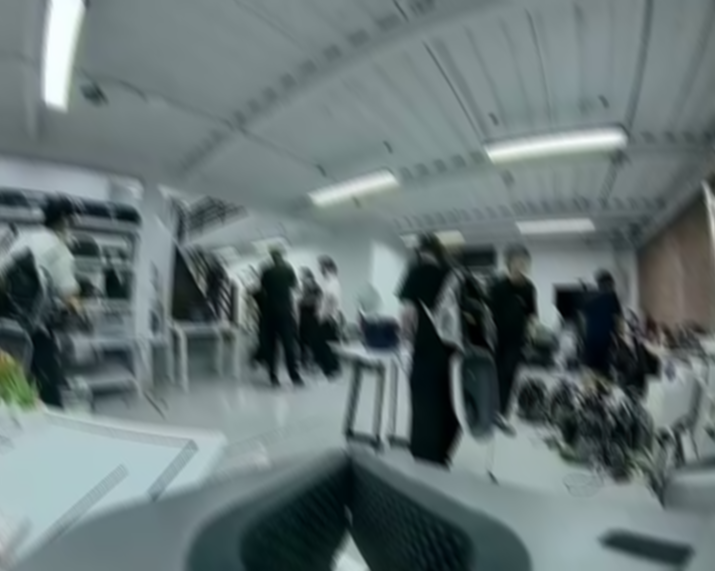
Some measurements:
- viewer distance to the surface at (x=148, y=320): 2.94 meters.
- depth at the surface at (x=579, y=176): 3.17 meters.
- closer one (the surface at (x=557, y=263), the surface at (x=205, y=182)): The surface at (x=205, y=182).
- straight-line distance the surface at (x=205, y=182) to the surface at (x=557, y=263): 6.13 meters.
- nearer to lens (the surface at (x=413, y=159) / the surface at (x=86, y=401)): The surface at (x=86, y=401).
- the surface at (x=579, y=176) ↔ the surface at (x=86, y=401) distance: 5.78 meters.
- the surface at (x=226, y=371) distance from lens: 3.78 meters.
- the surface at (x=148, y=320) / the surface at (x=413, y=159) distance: 3.76 meters.
